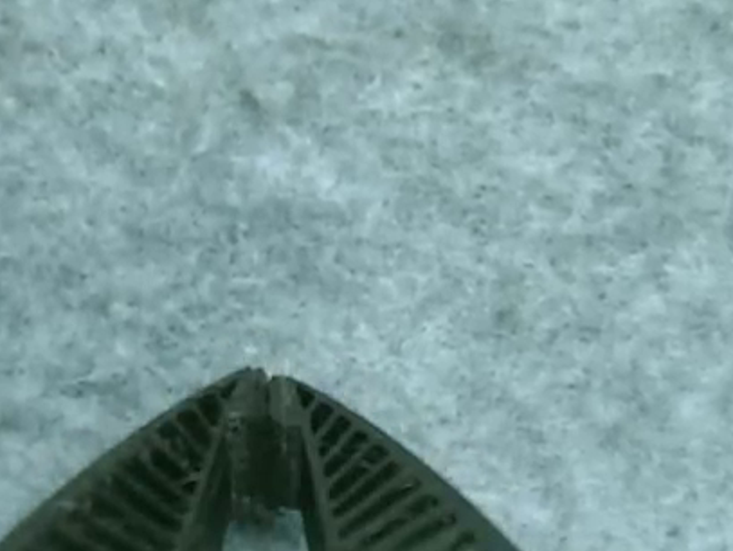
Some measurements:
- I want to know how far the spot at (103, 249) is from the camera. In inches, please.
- The spot at (103, 249) sits 4.6 inches from the camera.
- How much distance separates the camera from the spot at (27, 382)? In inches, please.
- The distance between the lens and the spot at (27, 382) is 4.6 inches.
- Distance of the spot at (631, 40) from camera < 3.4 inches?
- No.
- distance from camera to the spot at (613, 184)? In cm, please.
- The spot at (613, 184) sits 12.6 centimetres from the camera.
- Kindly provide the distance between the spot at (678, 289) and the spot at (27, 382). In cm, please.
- From the spot at (678, 289) to the spot at (27, 382) it is 9.8 centimetres.
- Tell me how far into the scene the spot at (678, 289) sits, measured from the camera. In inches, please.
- From where the picture was taken, the spot at (678, 289) is about 5.1 inches away.
